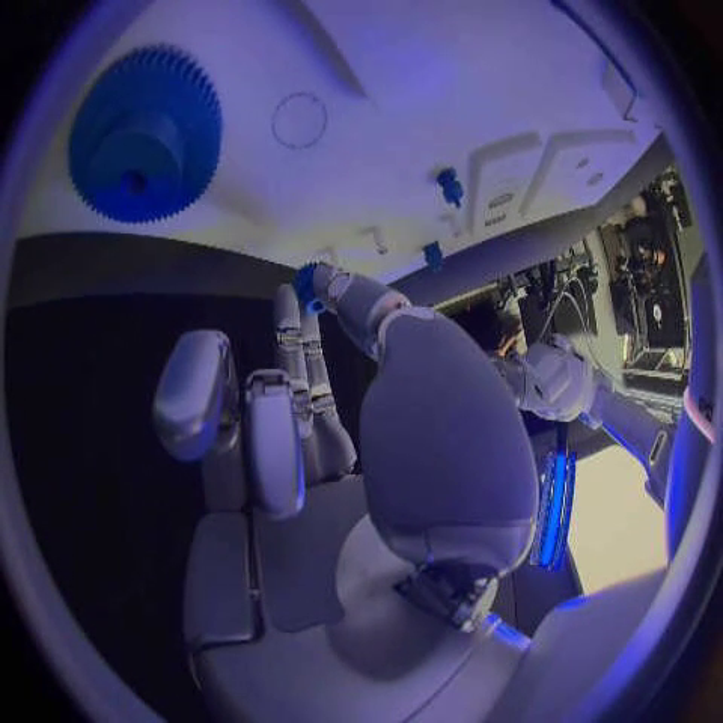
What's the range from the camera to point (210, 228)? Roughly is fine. 0.10 m
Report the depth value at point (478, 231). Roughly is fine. 0.20 m
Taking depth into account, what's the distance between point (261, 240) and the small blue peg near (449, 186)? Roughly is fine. 0.14 m
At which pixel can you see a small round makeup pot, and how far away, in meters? Not in frame
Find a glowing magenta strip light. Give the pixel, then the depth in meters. Not in view
